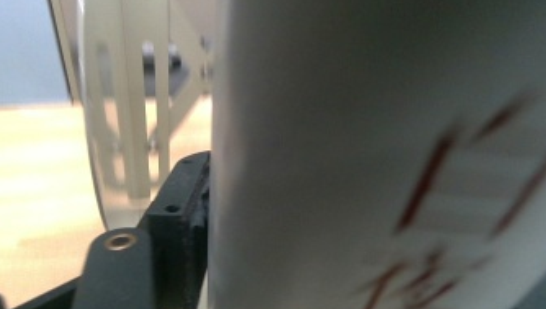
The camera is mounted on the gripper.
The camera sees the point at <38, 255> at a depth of 20.3 cm.
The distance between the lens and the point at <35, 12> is 108.4 cm.
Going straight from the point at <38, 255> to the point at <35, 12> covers 119.4 cm.
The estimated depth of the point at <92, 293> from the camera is 5.8 cm.
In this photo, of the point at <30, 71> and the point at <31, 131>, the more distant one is the point at <30, 71>.
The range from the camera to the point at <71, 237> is 21.6 cm.
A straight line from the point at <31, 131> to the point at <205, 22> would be 106.3 cm long.
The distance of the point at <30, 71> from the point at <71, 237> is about 123.5 cm.
